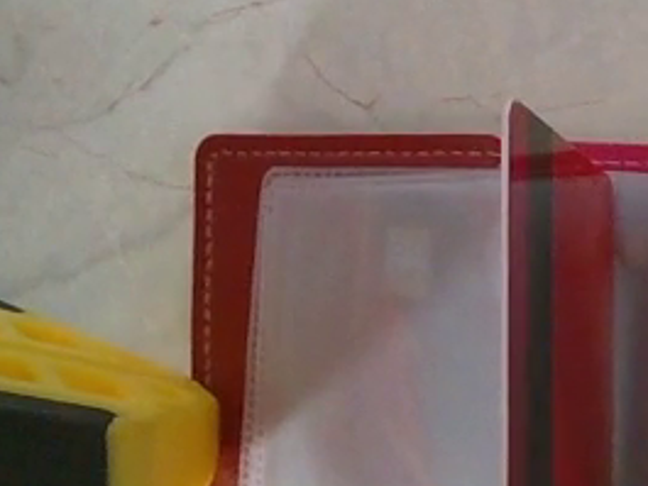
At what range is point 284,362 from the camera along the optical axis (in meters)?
0.161

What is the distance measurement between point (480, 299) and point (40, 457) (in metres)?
0.065

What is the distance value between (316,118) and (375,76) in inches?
0.51

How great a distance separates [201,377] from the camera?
0.177 metres

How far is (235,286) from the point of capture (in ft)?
0.563

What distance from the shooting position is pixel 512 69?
0.510 ft

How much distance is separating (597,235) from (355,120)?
0.053 m

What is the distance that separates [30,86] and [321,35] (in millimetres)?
68

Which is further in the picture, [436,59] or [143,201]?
[143,201]

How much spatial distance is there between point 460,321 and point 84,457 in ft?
0.186

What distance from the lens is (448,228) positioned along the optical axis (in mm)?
148

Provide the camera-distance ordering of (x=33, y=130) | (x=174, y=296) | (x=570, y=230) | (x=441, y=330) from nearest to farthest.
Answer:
(x=570, y=230) → (x=441, y=330) → (x=174, y=296) → (x=33, y=130)

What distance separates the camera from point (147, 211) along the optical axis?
191 millimetres

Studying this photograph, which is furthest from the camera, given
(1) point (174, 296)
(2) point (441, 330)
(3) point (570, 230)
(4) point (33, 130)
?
(4) point (33, 130)

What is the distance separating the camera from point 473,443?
0.141 meters

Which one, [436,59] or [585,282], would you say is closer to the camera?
[585,282]

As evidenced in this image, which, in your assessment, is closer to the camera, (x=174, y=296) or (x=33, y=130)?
(x=174, y=296)

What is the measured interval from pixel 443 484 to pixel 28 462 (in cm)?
5.8

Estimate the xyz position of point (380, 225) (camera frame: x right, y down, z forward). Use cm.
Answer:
(0.9, -0.3, 15.4)

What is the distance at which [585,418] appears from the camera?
125 mm

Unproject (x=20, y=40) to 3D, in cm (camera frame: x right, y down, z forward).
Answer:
(-6.0, -4.0, 21.2)

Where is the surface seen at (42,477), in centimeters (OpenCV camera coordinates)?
(-3.7, 3.1, 13.2)

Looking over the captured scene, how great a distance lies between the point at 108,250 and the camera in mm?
196
